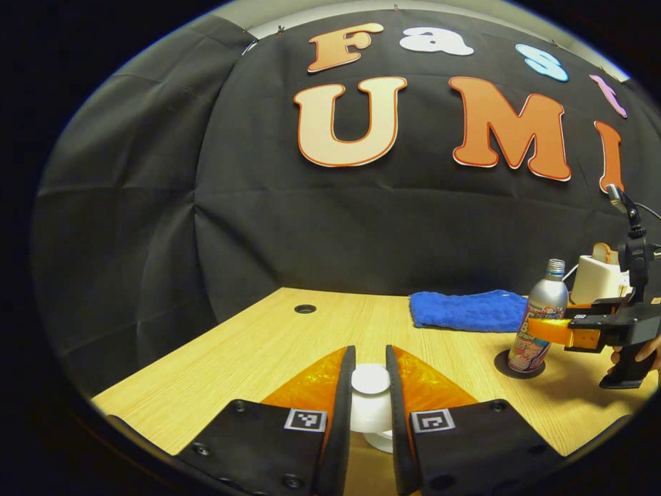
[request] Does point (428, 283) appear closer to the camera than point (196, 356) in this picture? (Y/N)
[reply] N
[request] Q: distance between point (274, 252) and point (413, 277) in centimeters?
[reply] 41.4 centimetres
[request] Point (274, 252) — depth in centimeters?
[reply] 67.7 centimetres
